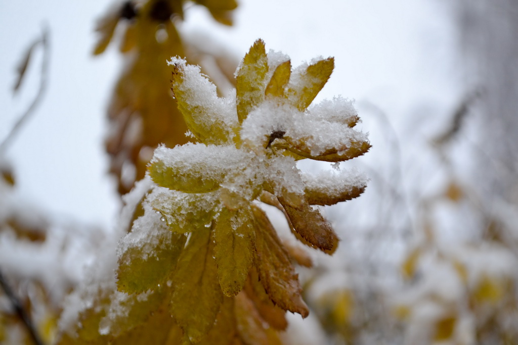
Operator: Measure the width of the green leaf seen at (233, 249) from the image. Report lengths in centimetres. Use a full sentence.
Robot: The real-world width of the green leaf seen at (233, 249) is close to 0.9 cm.
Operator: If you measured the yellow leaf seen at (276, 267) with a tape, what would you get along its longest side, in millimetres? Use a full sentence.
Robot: The true length of the yellow leaf seen at (276, 267), not its pixel size, is 30 mm.
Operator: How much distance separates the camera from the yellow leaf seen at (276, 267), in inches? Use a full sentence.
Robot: Looking through the camera, the yellow leaf seen at (276, 267) is about 4.4 in away.
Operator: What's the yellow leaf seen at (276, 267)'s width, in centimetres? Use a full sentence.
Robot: The yellow leaf seen at (276, 267) is roughly 0.8 cm across.
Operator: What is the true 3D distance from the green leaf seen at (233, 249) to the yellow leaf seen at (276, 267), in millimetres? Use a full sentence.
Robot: The distance of the green leaf seen at (233, 249) from the yellow leaf seen at (276, 267) is about 15 mm.
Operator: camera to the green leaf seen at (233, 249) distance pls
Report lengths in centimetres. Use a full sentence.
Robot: Looking through the camera, the green leaf seen at (233, 249) is about 10.0 cm away.
